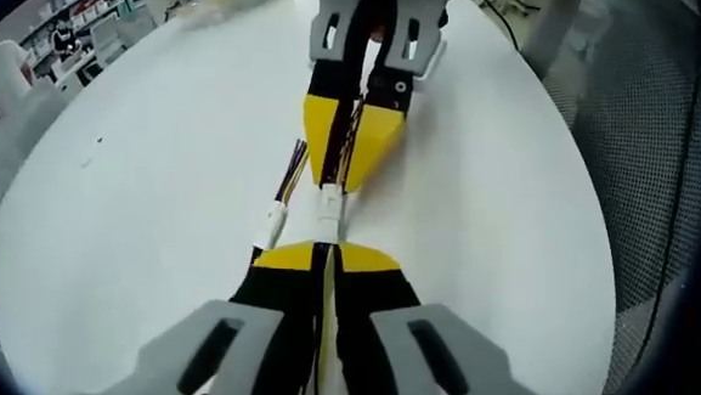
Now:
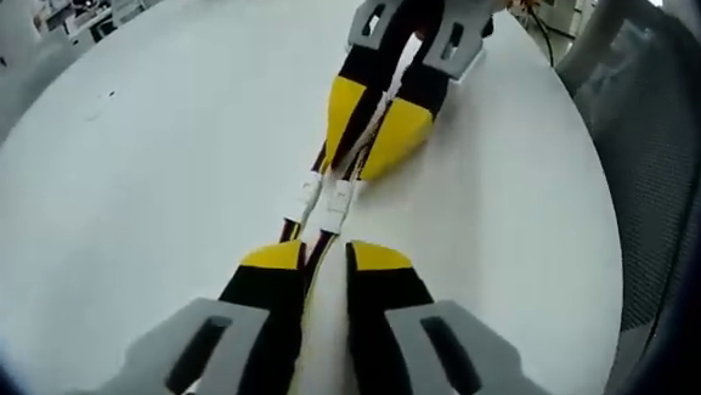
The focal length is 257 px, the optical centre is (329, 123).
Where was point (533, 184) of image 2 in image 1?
[498, 173]
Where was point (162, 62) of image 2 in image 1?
[144, 103]
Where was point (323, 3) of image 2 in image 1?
[288, 23]
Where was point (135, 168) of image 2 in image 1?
[129, 205]
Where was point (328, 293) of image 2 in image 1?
hidden
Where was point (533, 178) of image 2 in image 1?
[498, 167]
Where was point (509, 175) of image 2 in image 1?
[470, 168]
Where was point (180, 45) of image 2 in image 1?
[159, 84]
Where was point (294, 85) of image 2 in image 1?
[259, 111]
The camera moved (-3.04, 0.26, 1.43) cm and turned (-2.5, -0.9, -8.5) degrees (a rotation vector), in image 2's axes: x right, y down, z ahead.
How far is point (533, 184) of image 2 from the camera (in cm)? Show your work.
In image 1: (498, 173)
Lens distortion: too large to triangulate
Estimated depth ≈ 13.6 cm
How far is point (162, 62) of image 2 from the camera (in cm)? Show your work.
In image 1: (144, 103)
Lens distortion: too large to triangulate
Estimated depth ≈ 32.8 cm
